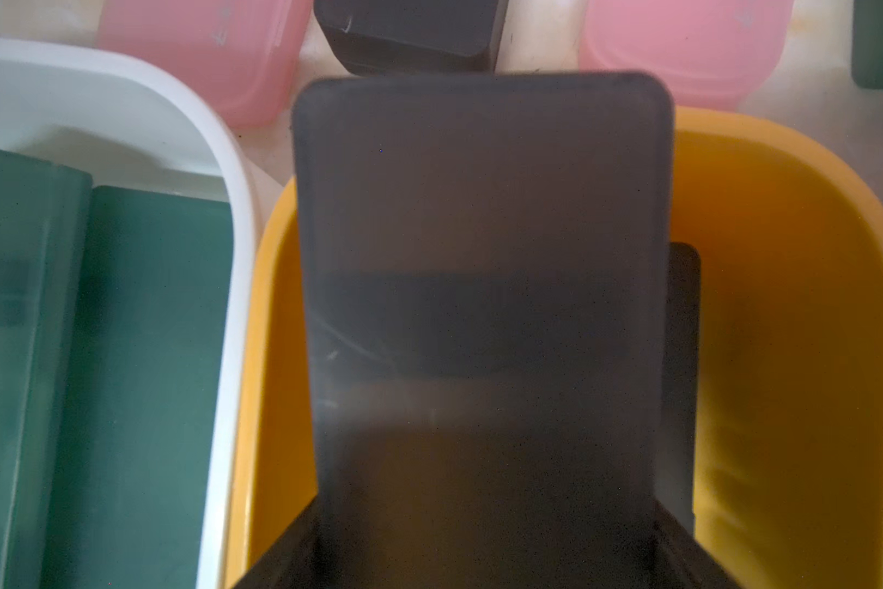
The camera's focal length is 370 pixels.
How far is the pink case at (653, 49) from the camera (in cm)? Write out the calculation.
Physical size: about 7.7 cm
Edges: (580, 49), (781, 49)
Apparent size = 781 - 580 = 201 px
Depth = focal length * physical size / apparent size = 370 * 7.7 / 201 = 14.2 cm
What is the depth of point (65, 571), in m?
0.130
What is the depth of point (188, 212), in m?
0.141
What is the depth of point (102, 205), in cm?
13.8
